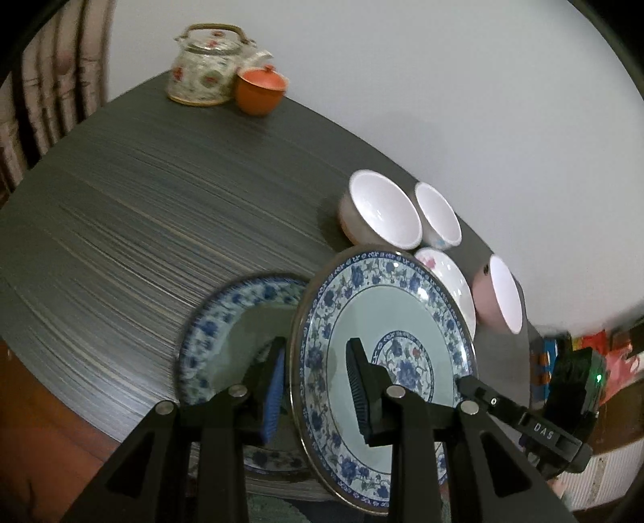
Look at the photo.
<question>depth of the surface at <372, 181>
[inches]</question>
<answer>about 12.5 in</answer>
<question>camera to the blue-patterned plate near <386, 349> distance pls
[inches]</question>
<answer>about 6.9 in</answer>
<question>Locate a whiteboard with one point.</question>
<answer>I can't tell, because I don't see any whiteboard.</answer>
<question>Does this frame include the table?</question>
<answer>yes</answer>
